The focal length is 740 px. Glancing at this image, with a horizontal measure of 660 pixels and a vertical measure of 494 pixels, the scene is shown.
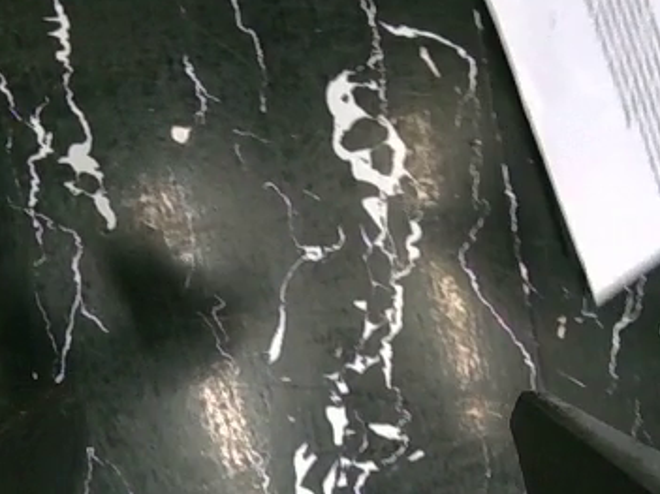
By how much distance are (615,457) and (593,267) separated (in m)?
0.199

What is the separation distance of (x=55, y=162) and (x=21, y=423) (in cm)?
11.8

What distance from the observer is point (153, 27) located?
8.81 inches

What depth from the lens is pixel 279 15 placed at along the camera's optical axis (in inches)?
9.36

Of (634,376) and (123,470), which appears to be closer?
(123,470)

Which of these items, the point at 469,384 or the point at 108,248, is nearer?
the point at 108,248

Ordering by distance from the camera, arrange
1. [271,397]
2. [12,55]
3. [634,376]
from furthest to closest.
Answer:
[634,376] → [271,397] → [12,55]

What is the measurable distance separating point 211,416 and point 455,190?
116mm

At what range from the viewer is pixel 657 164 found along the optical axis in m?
0.299

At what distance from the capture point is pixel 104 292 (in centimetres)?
22.2

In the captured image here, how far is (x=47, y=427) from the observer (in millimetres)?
122

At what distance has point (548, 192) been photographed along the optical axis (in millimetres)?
281

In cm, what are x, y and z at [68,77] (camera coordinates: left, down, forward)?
(7.6, -4.9, 21.5)

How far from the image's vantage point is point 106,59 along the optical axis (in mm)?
219

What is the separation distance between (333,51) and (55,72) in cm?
8.7

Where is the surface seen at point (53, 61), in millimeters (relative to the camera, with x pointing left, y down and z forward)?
(80, -53, 214)

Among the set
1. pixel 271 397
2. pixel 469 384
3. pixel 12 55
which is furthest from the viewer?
pixel 469 384

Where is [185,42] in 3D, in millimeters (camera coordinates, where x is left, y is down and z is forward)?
(44, -62, 228)

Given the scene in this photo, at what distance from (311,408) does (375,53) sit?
0.122 m

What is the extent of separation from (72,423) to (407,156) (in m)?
0.156

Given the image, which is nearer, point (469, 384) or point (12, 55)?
point (12, 55)

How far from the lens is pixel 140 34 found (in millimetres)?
222

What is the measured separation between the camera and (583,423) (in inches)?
4.73
